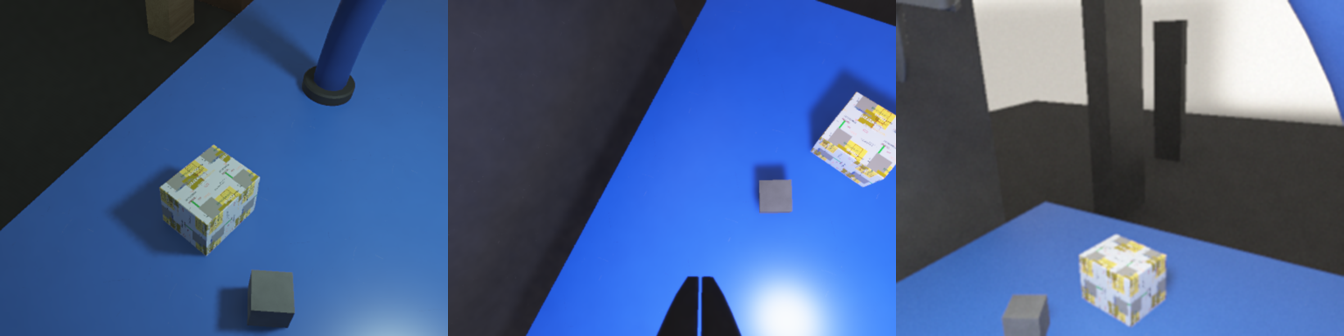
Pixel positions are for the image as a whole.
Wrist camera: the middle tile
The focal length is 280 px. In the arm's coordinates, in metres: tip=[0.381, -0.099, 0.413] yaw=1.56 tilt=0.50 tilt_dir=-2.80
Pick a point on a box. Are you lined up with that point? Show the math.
Box: at (865, 141)
Where the gripper would land: (739, 244)
Error right in the picture ≈ 0.169 m
Error up in the picture ≈ 0.143 m
Picture right, in the arm's axes = (cos(yaw), sin(yaw)) = (cos(1.56), sin(1.56)) = (0.011, 1.000)
Picture up, in the arm's axes = (-sin(yaw), cos(yaw)) = (-1.000, 0.011)
Move = error right × picture right + error up × picture up = 0.169 × (0.011, 1.000) + 0.143 × (-1.000, 0.011) = (-0.141, 0.171) m
Goal = tip + move = (0.381, -0.099) + (-0.141, 0.171) = (0.240, 0.072) m
Length of the move = √((-0.141)² + 0.171²) = 0.222 m
Lined up (within 0.02 m)? 0.222 ≥ 0.02, so no
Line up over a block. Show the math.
Block: at (775, 196)
Where the gripper would land: (739, 244)
Error right in the picture ≈ 0.055 m
Error up in the picture ≈ 0.074 m
Picture right, in the arm's axes = (cos(yaw), sin(yaw)) = (cos(1.56), sin(1.56)) = (0.011, 1.000)
Picture up, in the arm's axes = (-sin(yaw), cos(yaw)) = (-1.000, 0.011)
Move = error right × picture right + error up × picture up = 0.055 × (0.011, 1.000) + 0.074 × (-1.000, 0.011) = (-0.073, 0.056) m
Goal = tip + move = (0.381, -0.099) + (-0.073, 0.056) = (0.308, -0.043) m
Length of the move = √((-0.073)² + 0.056²) = 0.092 m
Lined up before moving (within 0.02 m)? 0.092 ≥ 0.02, so no
